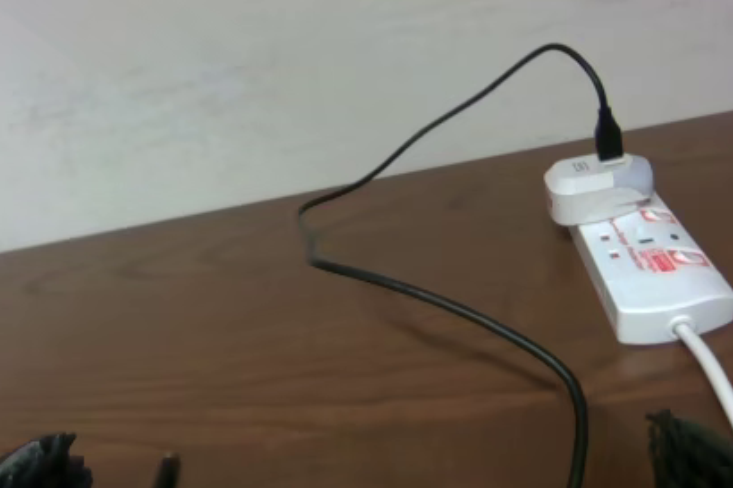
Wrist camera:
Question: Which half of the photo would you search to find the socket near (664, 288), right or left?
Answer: Right

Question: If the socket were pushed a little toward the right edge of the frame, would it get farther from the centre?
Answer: Yes

